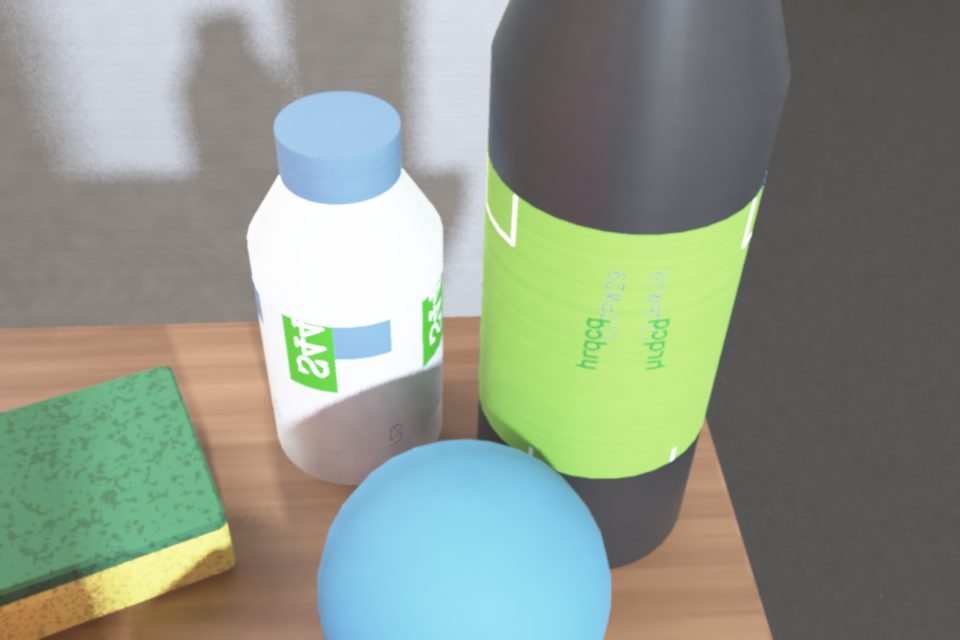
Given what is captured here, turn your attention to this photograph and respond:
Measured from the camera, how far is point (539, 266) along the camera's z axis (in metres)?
0.217

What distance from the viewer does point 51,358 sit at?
1.100 ft

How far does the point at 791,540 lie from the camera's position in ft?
4.606

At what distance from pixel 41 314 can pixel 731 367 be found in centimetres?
114.3

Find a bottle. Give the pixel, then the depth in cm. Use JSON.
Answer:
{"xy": [348, 290], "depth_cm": 25.1}

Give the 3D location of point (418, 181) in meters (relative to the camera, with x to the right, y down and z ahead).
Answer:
(-0.041, -0.093, 0.701)

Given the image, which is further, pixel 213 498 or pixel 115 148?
pixel 115 148

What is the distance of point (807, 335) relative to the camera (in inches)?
67.08

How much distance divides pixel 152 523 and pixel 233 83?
1.429ft

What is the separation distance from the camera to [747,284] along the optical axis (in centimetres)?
179.5

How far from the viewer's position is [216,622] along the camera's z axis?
26.7 cm

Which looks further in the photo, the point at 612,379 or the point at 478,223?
the point at 478,223

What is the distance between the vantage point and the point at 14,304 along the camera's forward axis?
750 mm

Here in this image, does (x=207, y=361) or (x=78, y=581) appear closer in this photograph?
(x=78, y=581)

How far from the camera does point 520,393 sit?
9.67 inches

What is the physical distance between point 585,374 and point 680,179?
0.054 metres

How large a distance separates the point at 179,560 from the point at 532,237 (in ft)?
0.420

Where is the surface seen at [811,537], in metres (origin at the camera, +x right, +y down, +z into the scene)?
(0.449, 0.294, 1.408)
